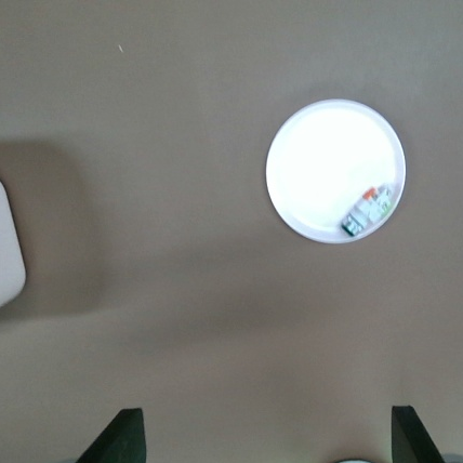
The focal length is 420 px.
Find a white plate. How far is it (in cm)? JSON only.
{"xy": [338, 150], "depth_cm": 56.3}
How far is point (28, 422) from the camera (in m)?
0.674
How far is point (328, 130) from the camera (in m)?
0.555
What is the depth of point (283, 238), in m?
0.594
